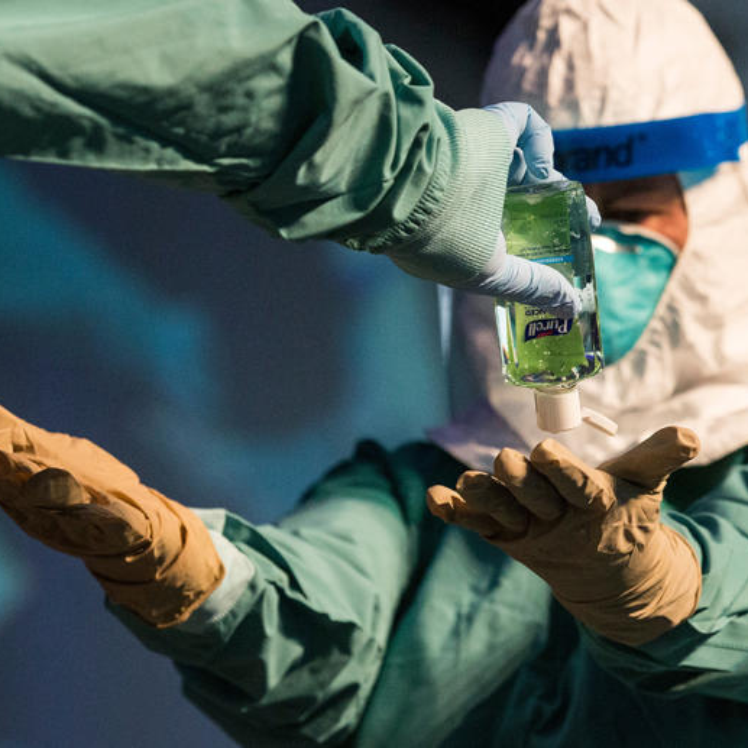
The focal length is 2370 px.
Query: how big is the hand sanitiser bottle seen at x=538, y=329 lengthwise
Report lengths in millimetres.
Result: 145
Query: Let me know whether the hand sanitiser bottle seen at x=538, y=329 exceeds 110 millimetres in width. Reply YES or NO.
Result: NO.
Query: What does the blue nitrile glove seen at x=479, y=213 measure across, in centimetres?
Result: 10.0
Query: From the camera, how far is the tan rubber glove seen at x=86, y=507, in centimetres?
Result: 135.6
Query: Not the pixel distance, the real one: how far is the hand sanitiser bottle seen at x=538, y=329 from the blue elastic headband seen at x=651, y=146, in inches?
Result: 12.7
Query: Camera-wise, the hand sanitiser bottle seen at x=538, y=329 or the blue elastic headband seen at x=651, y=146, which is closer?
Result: hand sanitiser bottle
